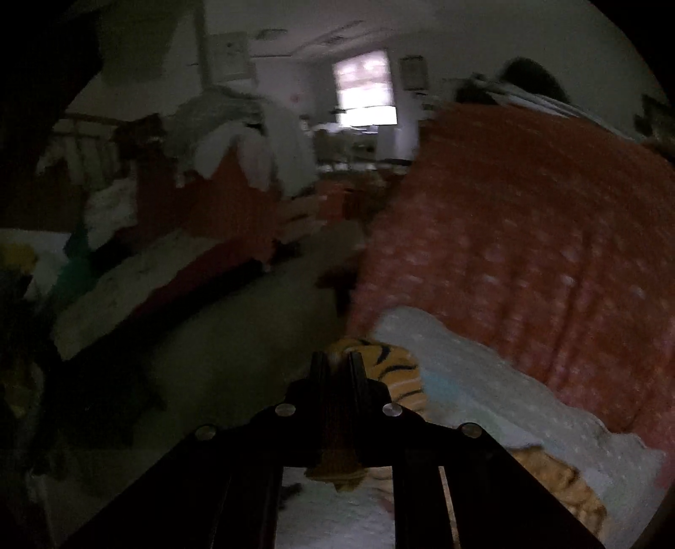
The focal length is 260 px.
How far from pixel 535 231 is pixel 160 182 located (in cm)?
154.1

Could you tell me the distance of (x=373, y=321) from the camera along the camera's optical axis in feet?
1.681

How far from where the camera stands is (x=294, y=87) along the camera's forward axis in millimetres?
2971

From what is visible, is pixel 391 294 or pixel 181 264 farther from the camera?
pixel 181 264

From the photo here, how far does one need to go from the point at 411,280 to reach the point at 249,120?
1045 mm

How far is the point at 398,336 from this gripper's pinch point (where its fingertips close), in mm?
382

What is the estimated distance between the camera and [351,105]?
3.422 m

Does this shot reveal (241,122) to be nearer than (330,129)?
Yes

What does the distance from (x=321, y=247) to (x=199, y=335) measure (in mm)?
941

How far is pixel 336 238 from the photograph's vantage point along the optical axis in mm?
1782

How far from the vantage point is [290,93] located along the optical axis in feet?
9.794

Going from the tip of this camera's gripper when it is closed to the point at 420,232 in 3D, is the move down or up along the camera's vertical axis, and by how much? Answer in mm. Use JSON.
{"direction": "up", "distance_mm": 142}

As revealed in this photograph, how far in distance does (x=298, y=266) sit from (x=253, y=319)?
474mm

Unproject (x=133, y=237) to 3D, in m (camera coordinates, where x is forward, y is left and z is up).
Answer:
(1.082, 1.079, 0.289)

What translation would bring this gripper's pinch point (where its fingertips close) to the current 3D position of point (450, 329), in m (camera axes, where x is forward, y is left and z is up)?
(0.298, -0.206, -0.033)

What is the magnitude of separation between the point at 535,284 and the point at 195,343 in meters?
1.143

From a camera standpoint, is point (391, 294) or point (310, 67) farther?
point (310, 67)

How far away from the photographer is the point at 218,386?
32.14 inches

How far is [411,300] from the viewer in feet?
1.551

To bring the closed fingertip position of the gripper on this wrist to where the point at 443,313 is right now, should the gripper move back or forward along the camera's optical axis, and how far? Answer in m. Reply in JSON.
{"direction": "forward", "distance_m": 0.308}

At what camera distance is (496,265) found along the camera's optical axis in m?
0.370

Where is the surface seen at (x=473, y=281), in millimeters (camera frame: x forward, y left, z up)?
(402, -239, 16)

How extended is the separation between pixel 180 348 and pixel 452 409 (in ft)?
3.339

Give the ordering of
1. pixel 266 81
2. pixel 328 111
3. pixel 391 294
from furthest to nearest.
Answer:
1. pixel 328 111
2. pixel 266 81
3. pixel 391 294

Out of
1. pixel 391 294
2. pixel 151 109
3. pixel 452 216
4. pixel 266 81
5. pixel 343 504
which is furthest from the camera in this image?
pixel 266 81

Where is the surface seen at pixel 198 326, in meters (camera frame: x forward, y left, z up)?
(1.059, 0.609, -0.162)

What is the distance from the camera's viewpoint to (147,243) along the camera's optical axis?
114.0 centimetres
